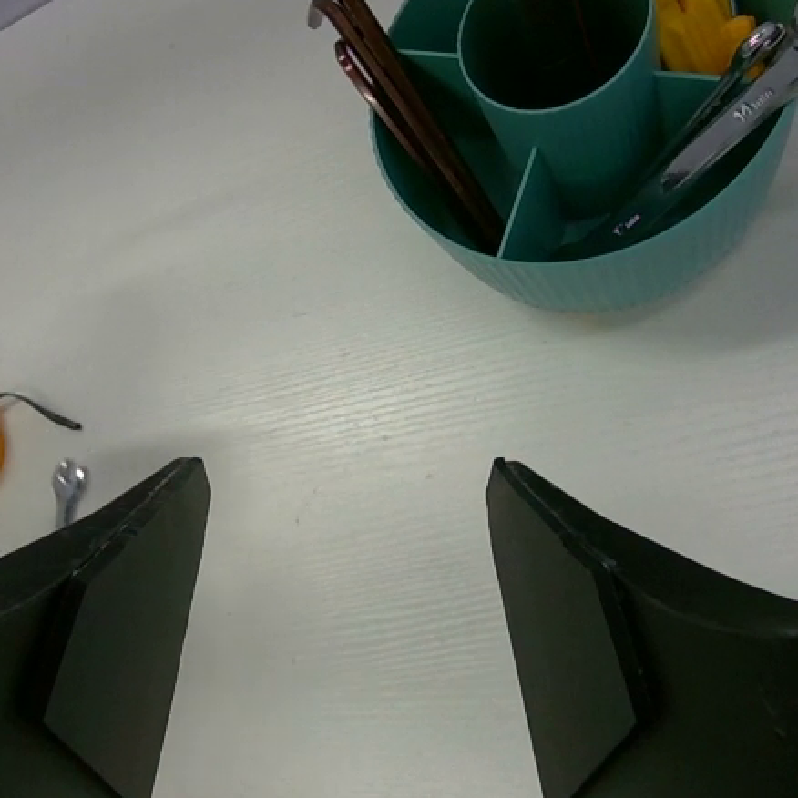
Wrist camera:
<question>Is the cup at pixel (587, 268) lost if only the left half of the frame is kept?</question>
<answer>yes</answer>
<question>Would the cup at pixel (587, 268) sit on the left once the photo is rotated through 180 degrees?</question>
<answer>yes</answer>
